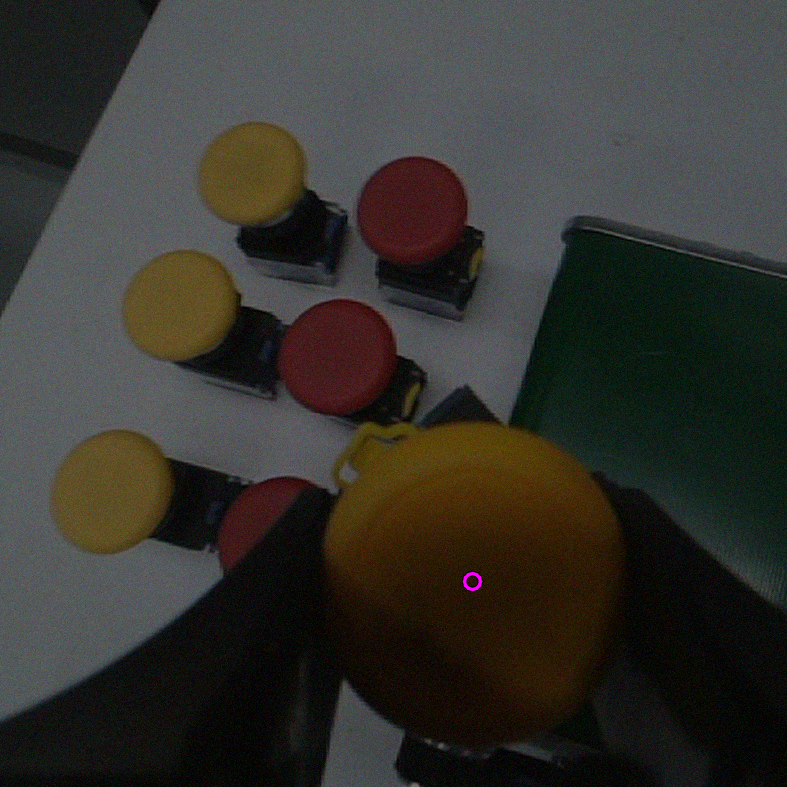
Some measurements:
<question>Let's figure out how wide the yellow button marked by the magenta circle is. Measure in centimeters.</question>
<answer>3.8 cm</answer>
